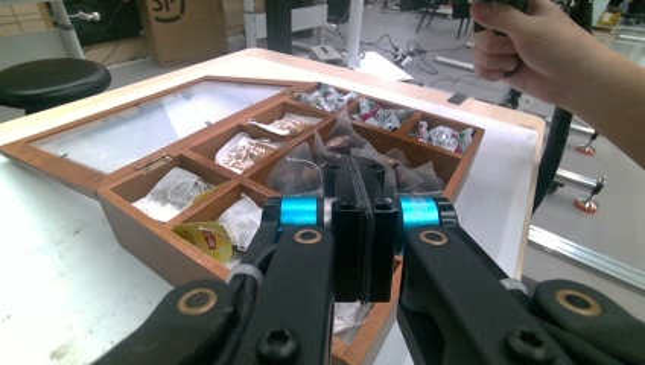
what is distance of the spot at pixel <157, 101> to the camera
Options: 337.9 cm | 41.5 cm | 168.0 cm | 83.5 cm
41.5 cm
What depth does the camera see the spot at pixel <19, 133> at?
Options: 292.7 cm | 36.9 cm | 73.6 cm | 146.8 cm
36.9 cm
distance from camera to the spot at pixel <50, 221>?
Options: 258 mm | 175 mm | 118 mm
258 mm
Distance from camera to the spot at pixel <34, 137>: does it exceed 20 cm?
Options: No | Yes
Yes
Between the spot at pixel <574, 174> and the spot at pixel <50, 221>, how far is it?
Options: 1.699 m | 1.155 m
1.699 m
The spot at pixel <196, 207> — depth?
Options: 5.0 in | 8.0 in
8.0 in
